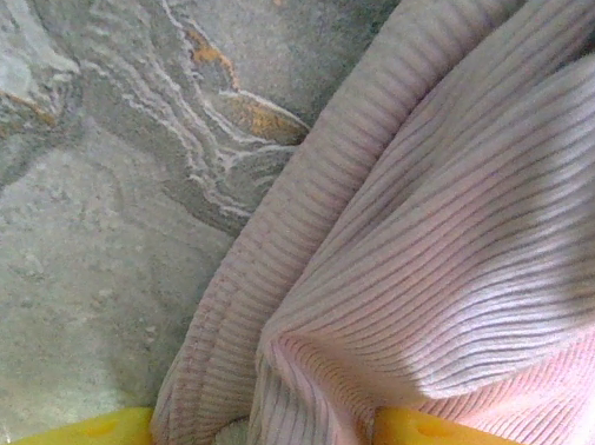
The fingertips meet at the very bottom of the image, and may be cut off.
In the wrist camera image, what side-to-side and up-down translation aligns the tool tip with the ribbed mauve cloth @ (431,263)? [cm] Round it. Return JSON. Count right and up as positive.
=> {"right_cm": 2, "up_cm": 4}
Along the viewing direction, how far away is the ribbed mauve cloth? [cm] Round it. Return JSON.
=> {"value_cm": 7}
